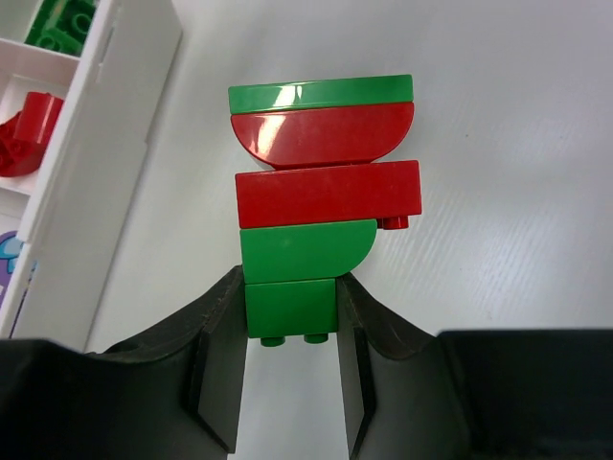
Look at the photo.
Give me the longest visible dimension of the green brick at (x=390, y=88). Tell me briefly.
Answer: That's around 62 mm.
Check which is bigger: the red lego at (x=375, y=191) or the green lego at (x=294, y=307). Tell me briefly.
Answer: The bigger one is the red lego.
Quick check: how far is the red lego at (x=375, y=191) from the green lego at (x=294, y=307)? Tell me briefly.
Answer: It comes to 48 mm.
